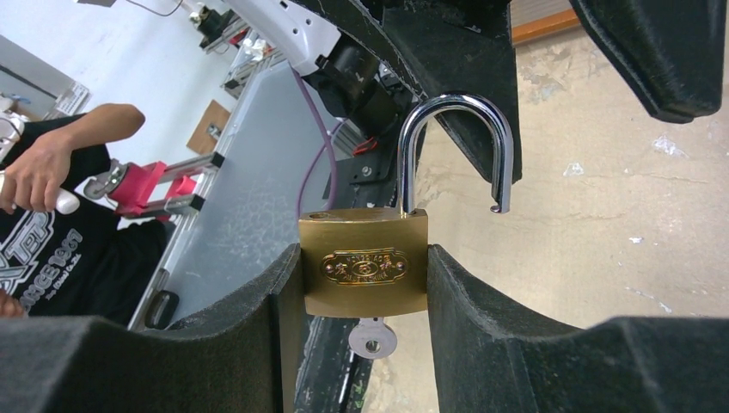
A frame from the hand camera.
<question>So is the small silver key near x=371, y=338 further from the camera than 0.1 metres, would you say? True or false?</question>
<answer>true</answer>
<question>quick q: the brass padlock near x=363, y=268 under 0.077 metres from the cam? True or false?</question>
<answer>false</answer>
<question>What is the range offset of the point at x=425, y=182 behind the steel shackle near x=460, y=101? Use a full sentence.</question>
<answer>How much farther the point at x=425, y=182 is than the steel shackle near x=460, y=101 from the camera: 0.330 metres.</answer>
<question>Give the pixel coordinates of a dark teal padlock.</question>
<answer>No dark teal padlock in view, so I can't say.</answer>
